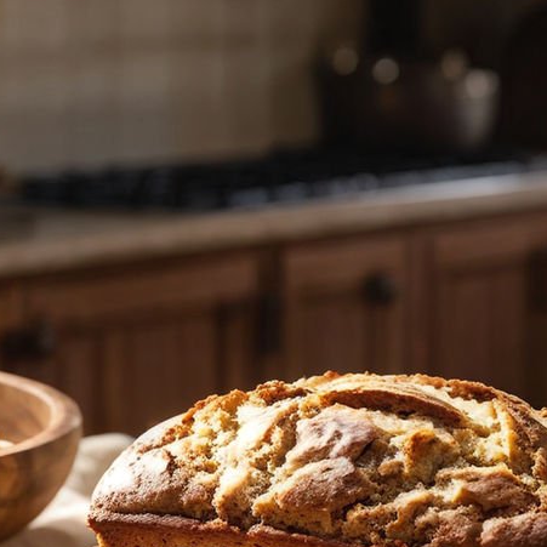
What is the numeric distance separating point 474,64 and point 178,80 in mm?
1140

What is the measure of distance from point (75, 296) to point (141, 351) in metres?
0.18

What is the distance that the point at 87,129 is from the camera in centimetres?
359

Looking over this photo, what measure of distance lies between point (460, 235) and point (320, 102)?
897 millimetres

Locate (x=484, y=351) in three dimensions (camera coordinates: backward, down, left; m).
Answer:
(-3.47, 0.16, -0.43)

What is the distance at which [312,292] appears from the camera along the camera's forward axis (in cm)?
305

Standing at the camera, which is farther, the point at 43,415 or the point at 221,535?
the point at 43,415

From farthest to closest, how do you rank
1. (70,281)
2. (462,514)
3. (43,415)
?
1. (70,281)
2. (43,415)
3. (462,514)

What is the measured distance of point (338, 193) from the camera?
312 cm

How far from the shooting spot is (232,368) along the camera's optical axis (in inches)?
115

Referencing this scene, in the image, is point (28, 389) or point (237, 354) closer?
point (28, 389)

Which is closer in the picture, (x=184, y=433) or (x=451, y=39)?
(x=184, y=433)

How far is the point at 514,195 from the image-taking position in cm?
338

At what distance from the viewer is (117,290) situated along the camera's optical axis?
2.71 meters

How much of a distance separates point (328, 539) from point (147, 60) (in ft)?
9.29

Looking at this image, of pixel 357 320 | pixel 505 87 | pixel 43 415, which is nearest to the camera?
pixel 43 415

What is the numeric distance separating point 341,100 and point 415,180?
28.3 inches

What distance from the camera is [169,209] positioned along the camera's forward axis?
9.56 ft

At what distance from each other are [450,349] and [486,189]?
1.05 ft

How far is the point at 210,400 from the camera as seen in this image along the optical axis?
1.08m

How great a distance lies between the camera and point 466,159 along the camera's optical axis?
12.1ft

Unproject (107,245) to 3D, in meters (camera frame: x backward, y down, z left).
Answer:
(-2.65, -0.04, 0.25)

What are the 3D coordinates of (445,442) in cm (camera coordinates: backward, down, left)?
(-99, 10, -10)
